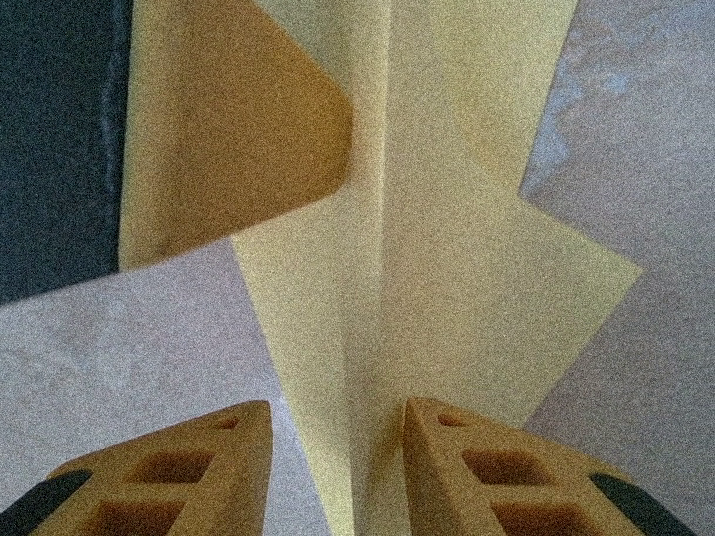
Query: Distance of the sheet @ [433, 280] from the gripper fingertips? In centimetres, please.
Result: 3.7
